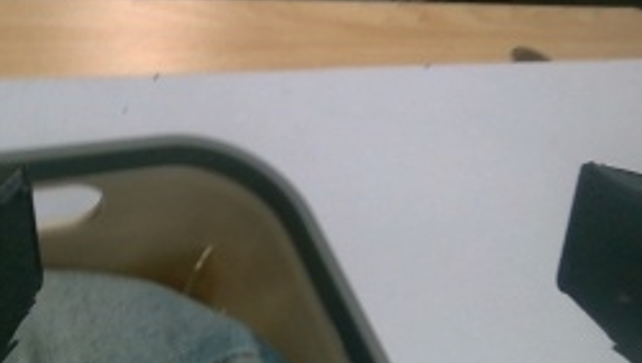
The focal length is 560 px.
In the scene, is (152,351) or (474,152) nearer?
(152,351)

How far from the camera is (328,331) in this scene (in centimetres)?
15.6

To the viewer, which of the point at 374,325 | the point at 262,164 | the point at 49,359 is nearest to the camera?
the point at 49,359

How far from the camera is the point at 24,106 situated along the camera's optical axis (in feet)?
0.857

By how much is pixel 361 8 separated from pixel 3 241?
43.8 cm

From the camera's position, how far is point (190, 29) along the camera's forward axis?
14.75 inches

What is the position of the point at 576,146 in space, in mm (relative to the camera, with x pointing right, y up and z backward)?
(178, 25, -421)

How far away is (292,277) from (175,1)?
0.291 m

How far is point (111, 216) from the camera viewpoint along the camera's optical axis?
182 mm

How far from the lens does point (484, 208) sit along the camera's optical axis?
1.125ft

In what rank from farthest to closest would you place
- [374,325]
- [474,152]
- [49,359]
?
[474,152]
[374,325]
[49,359]

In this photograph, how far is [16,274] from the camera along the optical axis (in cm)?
7.5

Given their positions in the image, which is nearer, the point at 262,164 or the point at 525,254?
the point at 262,164

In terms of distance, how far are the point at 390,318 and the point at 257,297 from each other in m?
0.102

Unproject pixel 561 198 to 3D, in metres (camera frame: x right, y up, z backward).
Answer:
(0.150, -0.010, -0.378)

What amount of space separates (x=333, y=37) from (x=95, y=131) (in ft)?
0.730

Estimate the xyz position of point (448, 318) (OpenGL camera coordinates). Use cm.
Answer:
(6.1, -6.7, -28.3)

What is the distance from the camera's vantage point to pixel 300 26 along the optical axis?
1.395ft

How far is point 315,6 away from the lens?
1.481 feet

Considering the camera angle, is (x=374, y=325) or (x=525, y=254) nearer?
(x=374, y=325)

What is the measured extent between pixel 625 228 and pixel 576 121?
0.386 meters

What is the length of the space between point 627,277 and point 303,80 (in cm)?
28.4

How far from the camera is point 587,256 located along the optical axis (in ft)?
0.309
